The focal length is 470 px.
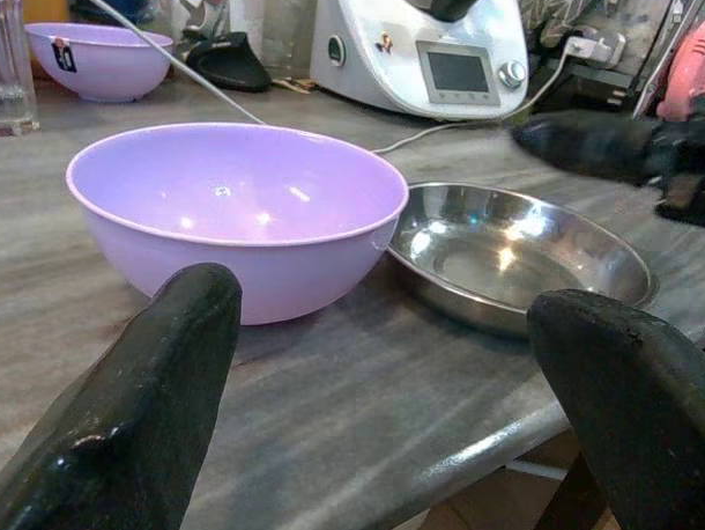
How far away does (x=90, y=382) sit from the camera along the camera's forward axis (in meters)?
0.062

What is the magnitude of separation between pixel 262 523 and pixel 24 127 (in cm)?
40.6

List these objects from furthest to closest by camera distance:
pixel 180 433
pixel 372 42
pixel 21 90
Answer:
pixel 372 42, pixel 21 90, pixel 180 433

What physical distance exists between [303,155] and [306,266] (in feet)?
0.405

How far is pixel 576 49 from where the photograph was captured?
784mm

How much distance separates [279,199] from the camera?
27.7cm

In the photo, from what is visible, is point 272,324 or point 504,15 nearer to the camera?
point 272,324

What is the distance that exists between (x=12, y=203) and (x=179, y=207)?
5.08 inches

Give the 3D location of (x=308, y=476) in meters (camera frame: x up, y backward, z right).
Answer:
(-0.072, -0.158, -0.015)

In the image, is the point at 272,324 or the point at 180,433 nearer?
the point at 180,433

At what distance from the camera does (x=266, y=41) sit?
709mm

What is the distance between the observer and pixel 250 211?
0.273 metres

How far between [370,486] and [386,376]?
0.054 meters

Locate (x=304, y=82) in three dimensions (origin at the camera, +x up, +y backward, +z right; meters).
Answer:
(0.277, -0.716, -0.073)

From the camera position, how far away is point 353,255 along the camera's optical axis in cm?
18.2

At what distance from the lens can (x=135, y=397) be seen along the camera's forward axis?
0.193ft

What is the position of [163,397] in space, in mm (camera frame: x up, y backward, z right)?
(-18, -62, -25)

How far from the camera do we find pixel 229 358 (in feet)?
0.312

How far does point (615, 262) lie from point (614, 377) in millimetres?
246

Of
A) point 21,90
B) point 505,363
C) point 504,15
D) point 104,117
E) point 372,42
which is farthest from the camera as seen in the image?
point 504,15

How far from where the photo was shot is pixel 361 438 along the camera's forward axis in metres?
0.175

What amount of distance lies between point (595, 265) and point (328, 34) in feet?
1.588

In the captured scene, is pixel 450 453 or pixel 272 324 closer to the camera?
pixel 450 453
